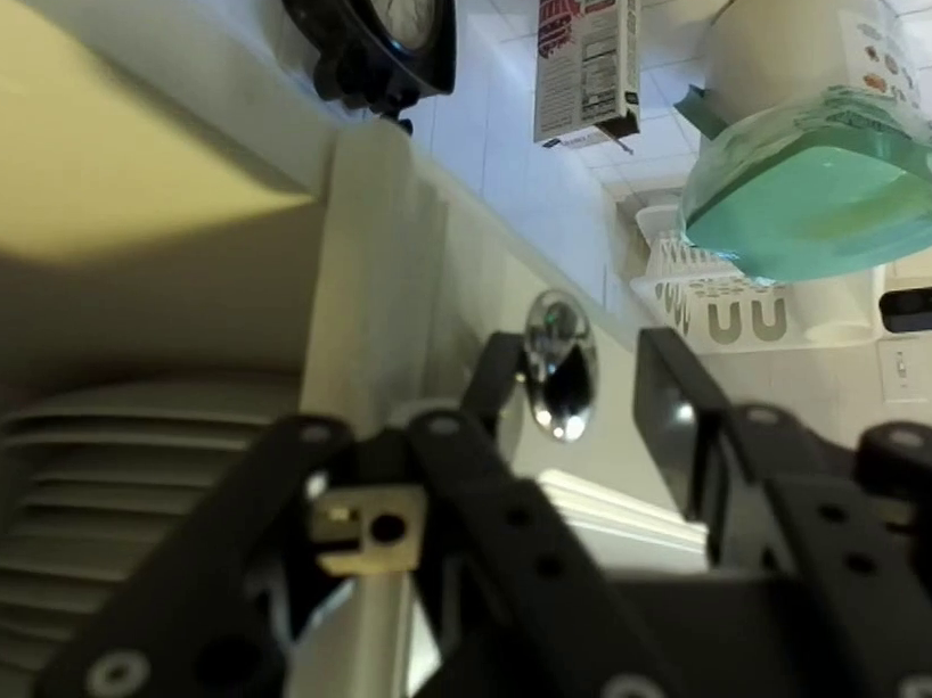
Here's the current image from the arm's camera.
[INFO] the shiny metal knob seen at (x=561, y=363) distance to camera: 16.6 centimetres.
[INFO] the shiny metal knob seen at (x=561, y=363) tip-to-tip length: 3.0 centimetres.
